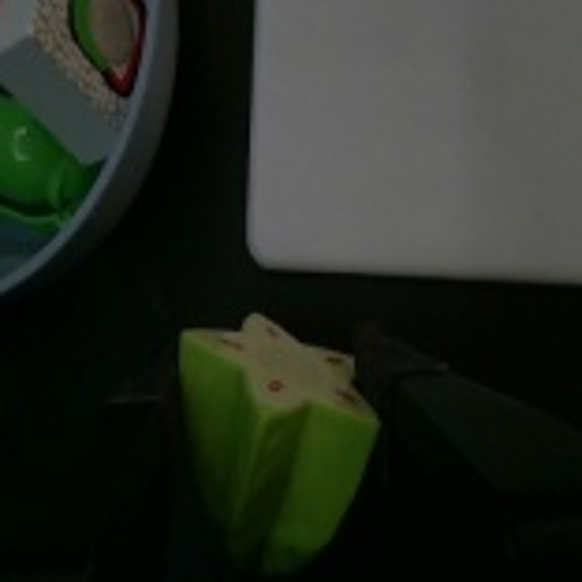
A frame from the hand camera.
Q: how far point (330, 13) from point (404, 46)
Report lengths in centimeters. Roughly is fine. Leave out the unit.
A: 2
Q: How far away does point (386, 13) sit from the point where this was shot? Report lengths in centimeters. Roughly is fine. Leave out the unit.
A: 17
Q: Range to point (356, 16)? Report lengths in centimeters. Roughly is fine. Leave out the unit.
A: 17
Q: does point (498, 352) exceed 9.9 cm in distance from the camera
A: Yes
